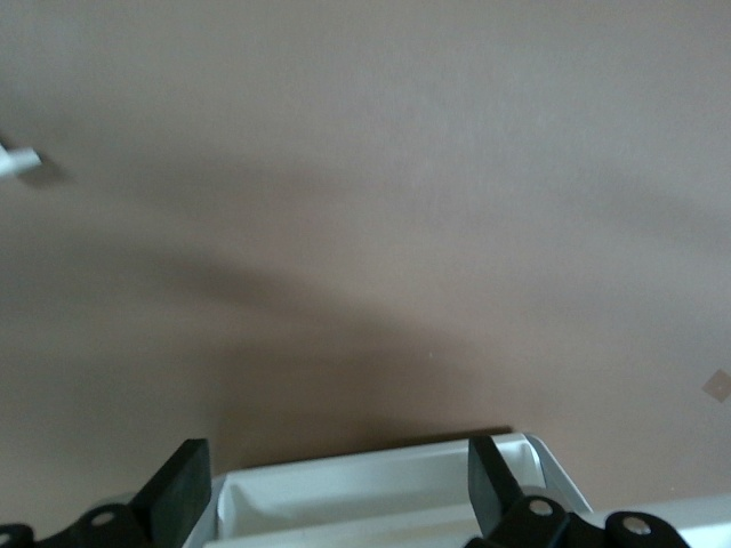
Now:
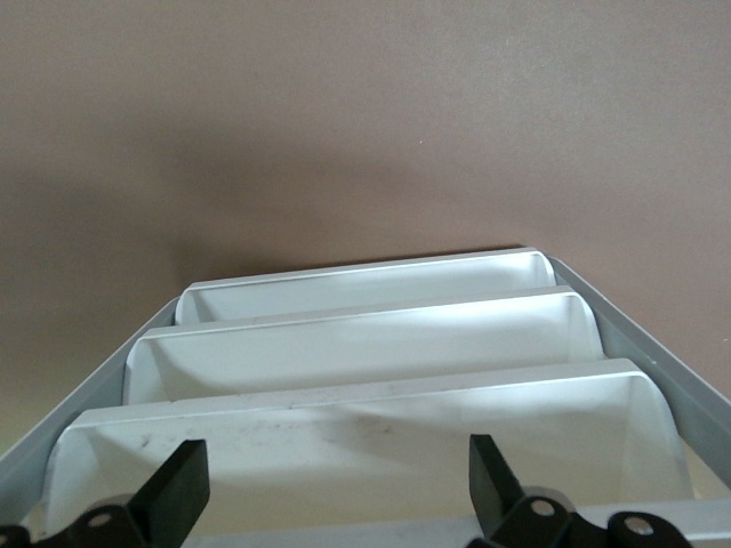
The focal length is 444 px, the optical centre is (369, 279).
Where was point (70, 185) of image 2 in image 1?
[122, 396]
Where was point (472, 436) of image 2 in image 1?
on the gripper
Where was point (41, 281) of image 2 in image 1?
[83, 475]
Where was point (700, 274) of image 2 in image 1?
[650, 441]
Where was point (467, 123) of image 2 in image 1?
[467, 342]
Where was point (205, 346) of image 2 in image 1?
out of view
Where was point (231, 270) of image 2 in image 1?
[264, 458]
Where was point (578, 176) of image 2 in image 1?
[554, 375]
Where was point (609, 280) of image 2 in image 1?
[580, 449]
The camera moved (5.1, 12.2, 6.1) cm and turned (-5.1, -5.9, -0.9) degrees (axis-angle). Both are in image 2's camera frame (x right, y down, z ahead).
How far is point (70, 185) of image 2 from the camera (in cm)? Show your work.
In image 1: (122, 396)
Lens distortion: small
Without the rotation = (122, 396) rotated by (5.1, 5.9, 0.9) degrees = (181, 347)
Disparity in y = 347 - 185 = 162 px
Pixels from centre = 347 - 279 = 68 px
Depth = (focal length * move down - pixels from centre * move ahead) / disparity = (444 * 12.2 - 68 * 6.1) / 162 = (5416.8 - 414.8) / 162 = 5002 / 162 = 30.9 cm
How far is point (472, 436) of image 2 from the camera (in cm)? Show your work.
In image 1: it moves with the camera, so can't triangulate
Depth ≈ 14.7 cm
